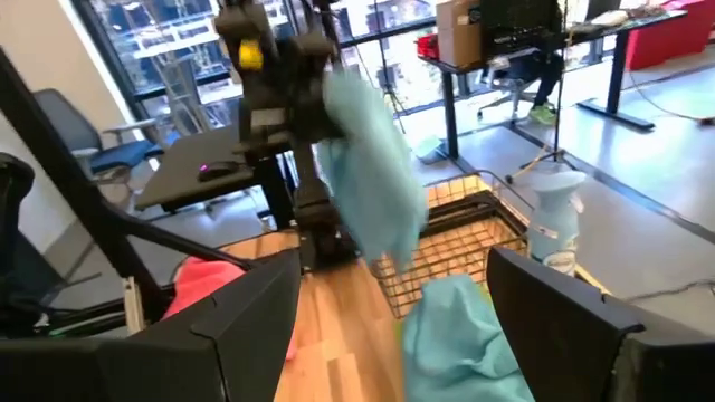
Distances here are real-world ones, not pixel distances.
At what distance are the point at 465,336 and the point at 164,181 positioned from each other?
3.528 feet

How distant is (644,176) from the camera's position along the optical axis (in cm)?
225.4

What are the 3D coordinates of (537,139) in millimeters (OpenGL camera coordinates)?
(1421, 507, -2959)

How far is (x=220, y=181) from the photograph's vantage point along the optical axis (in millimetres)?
1095

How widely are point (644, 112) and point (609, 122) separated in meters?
0.29

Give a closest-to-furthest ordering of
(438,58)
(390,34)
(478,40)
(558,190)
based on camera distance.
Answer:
(558,190)
(478,40)
(438,58)
(390,34)

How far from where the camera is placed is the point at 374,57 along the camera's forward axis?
352.0cm

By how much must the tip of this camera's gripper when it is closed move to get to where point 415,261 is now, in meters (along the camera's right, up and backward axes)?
(0.088, -0.101, -0.601)

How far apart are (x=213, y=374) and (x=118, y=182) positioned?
3337 mm

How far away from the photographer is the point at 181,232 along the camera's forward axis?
9.210 ft

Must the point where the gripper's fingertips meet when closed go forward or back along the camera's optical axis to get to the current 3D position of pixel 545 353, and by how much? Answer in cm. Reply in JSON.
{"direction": "back", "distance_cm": 3.1}

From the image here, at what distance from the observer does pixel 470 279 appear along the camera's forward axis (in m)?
0.52

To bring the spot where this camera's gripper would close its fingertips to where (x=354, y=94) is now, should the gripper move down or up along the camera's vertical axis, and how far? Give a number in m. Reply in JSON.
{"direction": "up", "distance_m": 0.134}

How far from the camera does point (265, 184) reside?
110.6 cm

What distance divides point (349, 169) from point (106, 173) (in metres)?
3.12

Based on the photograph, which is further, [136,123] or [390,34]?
[390,34]

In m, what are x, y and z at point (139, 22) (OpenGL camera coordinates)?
(-1.946, 1.536, -3.091)

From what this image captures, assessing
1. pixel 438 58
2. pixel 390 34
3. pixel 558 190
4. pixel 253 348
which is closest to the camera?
pixel 253 348

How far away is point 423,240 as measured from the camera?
2.496ft

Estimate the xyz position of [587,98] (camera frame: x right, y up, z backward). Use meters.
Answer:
(2.082, 0.955, -3.363)

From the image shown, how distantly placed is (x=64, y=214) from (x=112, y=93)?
113.0cm

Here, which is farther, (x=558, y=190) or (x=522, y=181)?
(x=522, y=181)

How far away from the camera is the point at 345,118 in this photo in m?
0.39

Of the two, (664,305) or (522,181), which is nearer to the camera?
(664,305)

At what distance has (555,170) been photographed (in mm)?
2505

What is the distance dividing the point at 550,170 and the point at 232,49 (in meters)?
2.55

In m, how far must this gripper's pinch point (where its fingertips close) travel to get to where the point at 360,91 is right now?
0.32
